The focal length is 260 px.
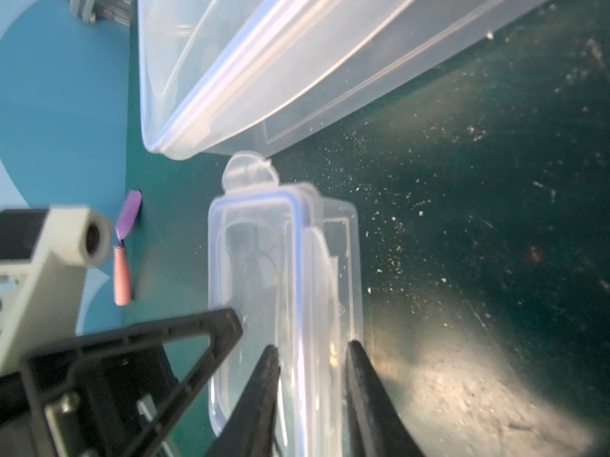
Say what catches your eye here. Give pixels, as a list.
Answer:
- small lunch box (285, 257)

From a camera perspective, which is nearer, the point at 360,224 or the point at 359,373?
the point at 359,373

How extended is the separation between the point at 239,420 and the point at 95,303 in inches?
25.85

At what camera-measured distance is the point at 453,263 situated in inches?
4.68

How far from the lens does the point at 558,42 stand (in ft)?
0.30

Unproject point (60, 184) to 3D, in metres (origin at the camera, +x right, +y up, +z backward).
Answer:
(-0.487, 0.082, -0.502)

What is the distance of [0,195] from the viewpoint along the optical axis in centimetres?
45.6

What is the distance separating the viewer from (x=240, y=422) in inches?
2.50

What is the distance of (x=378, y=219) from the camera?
14.4 centimetres

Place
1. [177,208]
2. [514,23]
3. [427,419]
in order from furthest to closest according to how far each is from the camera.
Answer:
1. [177,208]
2. [427,419]
3. [514,23]

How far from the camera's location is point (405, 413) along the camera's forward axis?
0.445 ft

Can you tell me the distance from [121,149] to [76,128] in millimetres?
81

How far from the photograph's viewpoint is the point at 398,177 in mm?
135

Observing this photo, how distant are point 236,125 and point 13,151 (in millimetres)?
615

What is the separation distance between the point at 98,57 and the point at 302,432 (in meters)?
0.72

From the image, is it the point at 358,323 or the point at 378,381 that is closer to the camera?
the point at 378,381

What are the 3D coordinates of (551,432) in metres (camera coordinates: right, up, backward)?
(0.091, -0.070, -0.098)

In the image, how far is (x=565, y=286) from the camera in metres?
0.09
